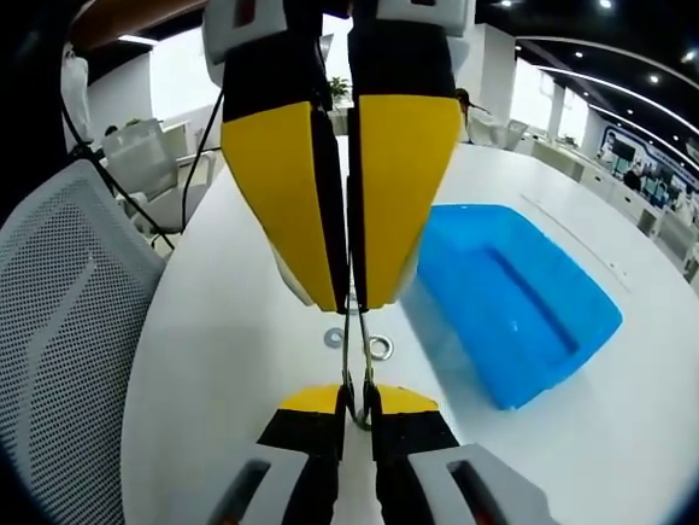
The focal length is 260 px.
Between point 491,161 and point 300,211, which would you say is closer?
point 300,211

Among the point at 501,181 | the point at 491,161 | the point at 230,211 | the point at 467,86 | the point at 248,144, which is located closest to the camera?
the point at 248,144

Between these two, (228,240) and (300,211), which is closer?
(300,211)

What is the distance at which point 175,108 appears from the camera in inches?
117.44

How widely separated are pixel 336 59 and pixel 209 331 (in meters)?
4.098

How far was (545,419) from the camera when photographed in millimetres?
104

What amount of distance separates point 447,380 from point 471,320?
0.041 meters

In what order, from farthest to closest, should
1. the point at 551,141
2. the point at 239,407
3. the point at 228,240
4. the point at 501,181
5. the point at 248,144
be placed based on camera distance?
the point at 551,141 → the point at 501,181 → the point at 228,240 → the point at 239,407 → the point at 248,144

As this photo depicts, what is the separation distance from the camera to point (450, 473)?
0.043 metres

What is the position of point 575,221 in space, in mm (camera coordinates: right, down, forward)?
(440, -86, 348)

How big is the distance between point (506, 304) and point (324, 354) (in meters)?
0.154

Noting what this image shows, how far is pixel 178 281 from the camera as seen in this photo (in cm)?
20.3

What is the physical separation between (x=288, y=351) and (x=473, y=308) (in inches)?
4.73

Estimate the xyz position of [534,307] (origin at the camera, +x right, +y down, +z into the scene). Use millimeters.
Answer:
(163, 38, 180)

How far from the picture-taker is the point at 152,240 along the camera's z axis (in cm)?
100.0

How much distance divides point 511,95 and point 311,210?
508.0 centimetres

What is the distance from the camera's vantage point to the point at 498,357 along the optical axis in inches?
4.65

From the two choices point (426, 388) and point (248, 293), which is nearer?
point (426, 388)

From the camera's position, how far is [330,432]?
67 mm

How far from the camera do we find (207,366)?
5.54 inches

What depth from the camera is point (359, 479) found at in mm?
93

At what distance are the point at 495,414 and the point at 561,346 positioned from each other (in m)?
0.091

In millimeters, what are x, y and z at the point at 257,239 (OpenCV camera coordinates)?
(-98, -25, 257)
